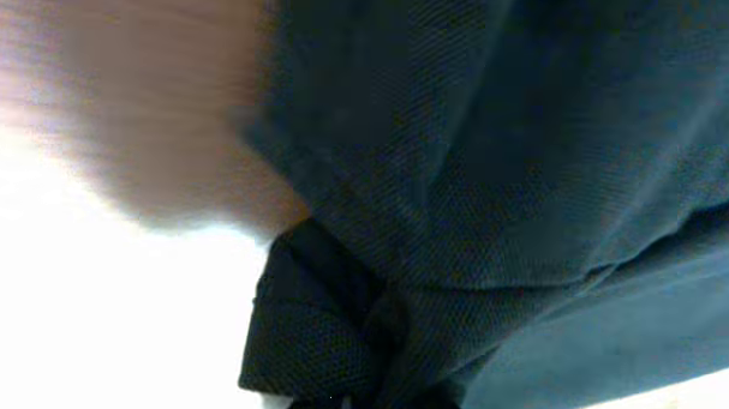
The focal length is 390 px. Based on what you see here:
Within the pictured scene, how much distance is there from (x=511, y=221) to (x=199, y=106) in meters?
0.084

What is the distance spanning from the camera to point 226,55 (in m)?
0.092

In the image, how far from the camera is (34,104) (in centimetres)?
8.7

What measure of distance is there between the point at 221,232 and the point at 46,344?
62mm

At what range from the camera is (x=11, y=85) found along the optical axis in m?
0.085

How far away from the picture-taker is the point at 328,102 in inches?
3.79

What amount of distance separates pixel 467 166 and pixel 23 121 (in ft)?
0.340

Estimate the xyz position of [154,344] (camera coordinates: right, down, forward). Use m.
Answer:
(-0.067, 0.045, 0.124)

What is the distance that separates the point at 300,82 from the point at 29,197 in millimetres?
72

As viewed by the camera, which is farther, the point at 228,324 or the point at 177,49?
the point at 228,324

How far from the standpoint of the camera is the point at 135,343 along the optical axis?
12.2 cm

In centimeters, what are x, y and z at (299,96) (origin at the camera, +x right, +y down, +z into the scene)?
(-1.6, -2.7, 9.7)

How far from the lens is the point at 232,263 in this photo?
0.387 ft

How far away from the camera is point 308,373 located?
90 mm

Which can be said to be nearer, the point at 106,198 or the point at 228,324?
the point at 106,198

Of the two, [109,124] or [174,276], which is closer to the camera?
[109,124]

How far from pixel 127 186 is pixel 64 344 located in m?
0.057

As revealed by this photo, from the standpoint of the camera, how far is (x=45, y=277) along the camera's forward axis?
105 millimetres

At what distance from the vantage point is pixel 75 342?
117 mm

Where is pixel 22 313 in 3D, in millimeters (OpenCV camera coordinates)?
(-94, 30, 108)
